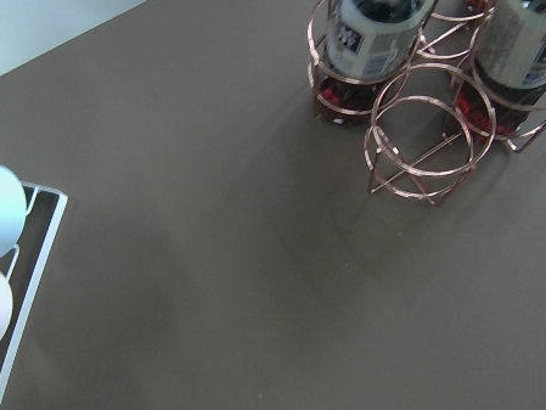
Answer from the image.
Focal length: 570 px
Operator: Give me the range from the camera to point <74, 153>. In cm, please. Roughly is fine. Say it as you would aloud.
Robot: fifty-two centimetres
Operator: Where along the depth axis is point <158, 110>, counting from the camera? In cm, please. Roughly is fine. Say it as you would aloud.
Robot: fifty-two centimetres
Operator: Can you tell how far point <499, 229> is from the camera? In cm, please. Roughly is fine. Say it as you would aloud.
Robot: forty-nine centimetres
